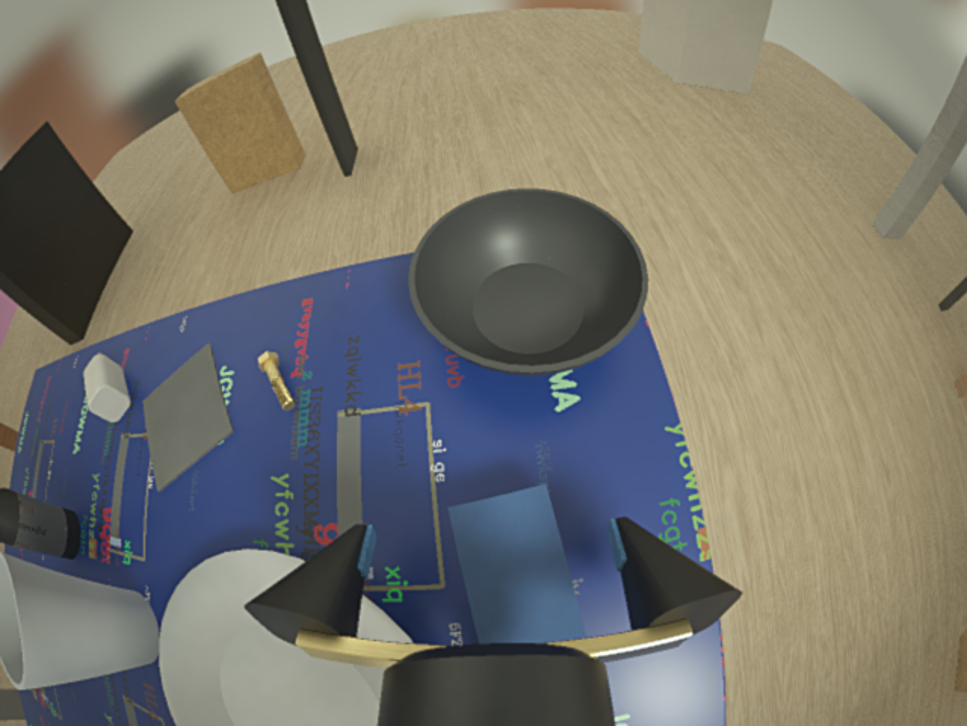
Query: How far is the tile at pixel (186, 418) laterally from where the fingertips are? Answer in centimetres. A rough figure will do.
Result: 20 left
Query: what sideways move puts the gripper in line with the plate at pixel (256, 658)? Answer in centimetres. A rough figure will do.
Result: 12 left
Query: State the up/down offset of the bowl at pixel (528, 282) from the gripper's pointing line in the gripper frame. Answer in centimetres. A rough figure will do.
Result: 5 up
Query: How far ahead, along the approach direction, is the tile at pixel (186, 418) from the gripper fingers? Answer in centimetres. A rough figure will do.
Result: 8
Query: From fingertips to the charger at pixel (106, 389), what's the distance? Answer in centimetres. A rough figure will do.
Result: 30
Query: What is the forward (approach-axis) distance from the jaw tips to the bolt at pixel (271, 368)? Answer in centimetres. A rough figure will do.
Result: 10
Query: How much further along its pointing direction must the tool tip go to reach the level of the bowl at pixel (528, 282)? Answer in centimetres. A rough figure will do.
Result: 13
